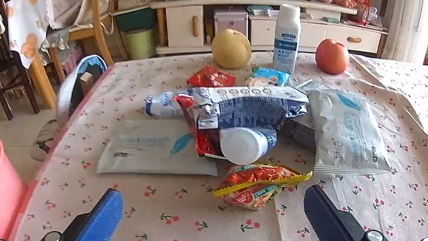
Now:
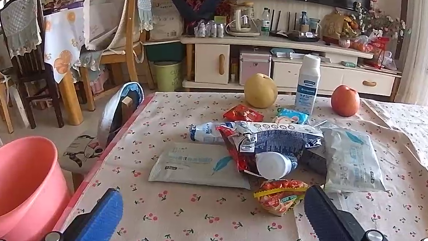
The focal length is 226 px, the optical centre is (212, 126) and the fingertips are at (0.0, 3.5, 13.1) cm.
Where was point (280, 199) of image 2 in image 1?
[253, 193]
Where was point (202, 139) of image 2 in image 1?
[159, 113]
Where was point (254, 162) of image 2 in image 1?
[218, 141]
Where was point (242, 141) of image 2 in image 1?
[200, 116]
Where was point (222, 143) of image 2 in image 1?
[182, 117]
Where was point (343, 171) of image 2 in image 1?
[338, 147]
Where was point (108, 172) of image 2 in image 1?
[57, 165]
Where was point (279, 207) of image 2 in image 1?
[254, 202]
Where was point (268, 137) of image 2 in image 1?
[234, 107]
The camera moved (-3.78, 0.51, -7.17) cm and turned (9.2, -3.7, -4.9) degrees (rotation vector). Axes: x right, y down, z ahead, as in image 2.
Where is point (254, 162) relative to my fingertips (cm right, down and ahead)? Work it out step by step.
Same point in image 1: (218, 141)
Lens distortion: small
Corrected for the turn = (218, 141) rotated by (-9.2, 3.7, 4.9) degrees = (230, 179)
Shift in x = 230 - 254 = -24 px
Pixels from centre = 230 - 212 = 18 px
Depth = (focal length * move right - pixels from centre * move ahead) / shift = (226 * (-3.78) - 18 * (-7.17)) / (-24) = (-854.28 - (-129.06)) / (-24) = -725.22 / (-24) = 30.2 cm
Right of the camera: about 5.8 cm
Down from the camera: about 4.9 cm
Offset = (right, down, depth) - fingertips = (5.8, 4.9, 30.2) - (0.0, 3.5, 13.1) = (5.8, 1.4, 17.1) cm
Between the fingers? no
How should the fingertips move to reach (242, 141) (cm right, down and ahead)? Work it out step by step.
Same point in image 1: (200, 116)
Lens distortion: small
Corrected for the turn = (200, 116) rotated by (-9.2, 3.7, 4.9) degrees = (214, 152)
Shift in x = 214 - 242 = -28 px
Pixels from centre = 214 - 212 = 2 px
Depth = (focal length * move right - pixels from centre * move ahead) / shift = (226 * (-3.78) - 2 * (-7.17)) / (-28) = (-854.28 - (-14.34)) / (-28) = -839.94 / (-28) = 30.0 cm
Right of the camera = (x - centre x) * depth / focal length = (242 - 212) * 30.0 / 226 = 4.0 cm
Down from the camera = (y - centre y) * depth / focal length = (141 - 126) * 30.0 / 226 = 2.0 cm
Offset = (right, down, depth) - fingertips = (4.0, 2.0, 30.0) - (0.0, 3.5, 13.1) = (4.0, -1.5, 16.9) cm
Between the fingers? no
